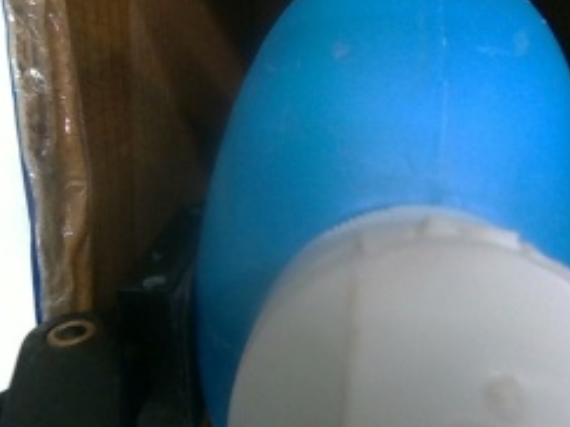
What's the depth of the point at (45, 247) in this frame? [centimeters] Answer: It's roughly 6.4 cm from the lens.
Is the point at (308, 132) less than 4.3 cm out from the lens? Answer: no
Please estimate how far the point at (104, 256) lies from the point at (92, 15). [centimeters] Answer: ~3.4 cm
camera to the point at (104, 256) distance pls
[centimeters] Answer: It's roughly 7.2 cm from the lens.
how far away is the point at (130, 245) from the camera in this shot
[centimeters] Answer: That's 8.2 cm.
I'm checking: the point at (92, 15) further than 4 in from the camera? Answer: no
